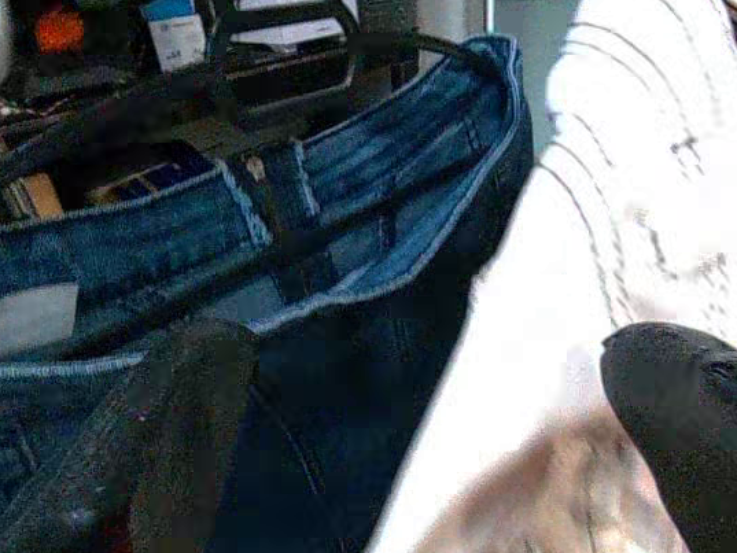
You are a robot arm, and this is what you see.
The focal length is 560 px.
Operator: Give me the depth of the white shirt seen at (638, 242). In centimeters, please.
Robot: around 14 centimeters
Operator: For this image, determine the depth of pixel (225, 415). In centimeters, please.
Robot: around 9 centimeters
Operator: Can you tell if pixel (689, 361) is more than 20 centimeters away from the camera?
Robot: nope
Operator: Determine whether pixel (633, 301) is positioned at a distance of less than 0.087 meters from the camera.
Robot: nope
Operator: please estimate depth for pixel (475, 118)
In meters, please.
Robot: around 0.25 meters
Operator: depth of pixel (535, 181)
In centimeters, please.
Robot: around 13 centimeters
